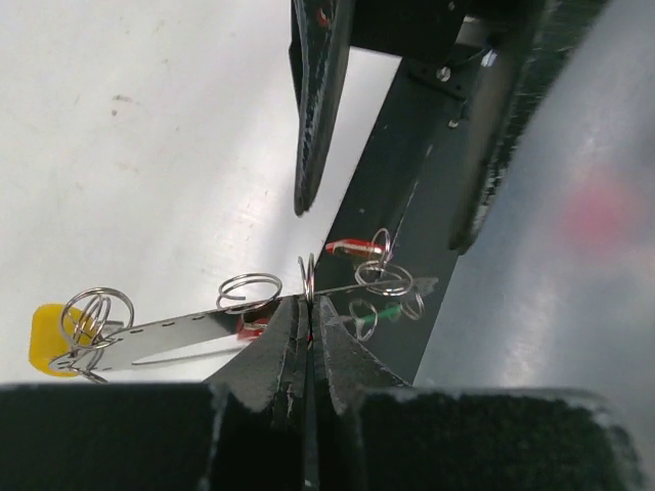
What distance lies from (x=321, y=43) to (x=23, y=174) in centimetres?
38.0

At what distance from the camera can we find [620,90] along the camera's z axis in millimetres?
509

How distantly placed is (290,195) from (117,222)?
0.158m

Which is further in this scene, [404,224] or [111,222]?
[404,224]

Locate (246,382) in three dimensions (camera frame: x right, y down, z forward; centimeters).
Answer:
(-1.4, 2.3, 7.5)

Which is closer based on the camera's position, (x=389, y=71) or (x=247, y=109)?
(x=247, y=109)

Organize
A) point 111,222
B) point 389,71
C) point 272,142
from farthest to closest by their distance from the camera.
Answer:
point 389,71 → point 272,142 → point 111,222

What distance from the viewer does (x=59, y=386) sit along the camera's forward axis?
3.3cm

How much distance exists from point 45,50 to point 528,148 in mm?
490

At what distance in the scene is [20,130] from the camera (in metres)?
0.391

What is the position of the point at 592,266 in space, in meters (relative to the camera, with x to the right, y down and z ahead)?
(0.274, 0.022, 0.464)

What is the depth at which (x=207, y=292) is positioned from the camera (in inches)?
15.52

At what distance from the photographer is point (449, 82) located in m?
0.468

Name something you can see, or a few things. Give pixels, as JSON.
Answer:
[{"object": "yellow-tagged key", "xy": [45, 338]}]

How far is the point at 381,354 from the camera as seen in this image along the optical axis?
1.347 ft

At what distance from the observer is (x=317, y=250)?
16.42 inches

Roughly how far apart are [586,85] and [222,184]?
41.8cm

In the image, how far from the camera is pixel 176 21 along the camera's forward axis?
43.2 centimetres
